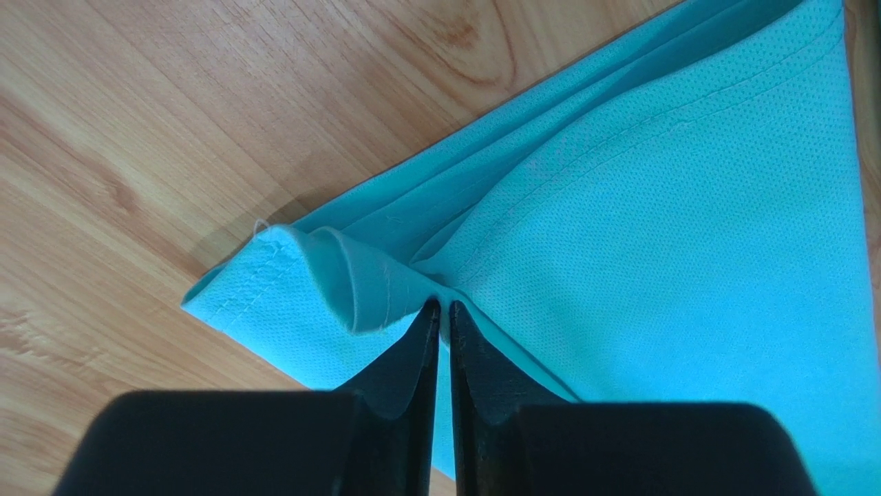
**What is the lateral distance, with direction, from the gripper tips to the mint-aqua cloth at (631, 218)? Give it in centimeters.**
right 6.2

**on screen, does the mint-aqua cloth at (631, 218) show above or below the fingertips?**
above

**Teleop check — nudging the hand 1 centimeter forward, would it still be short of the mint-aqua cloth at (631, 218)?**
yep

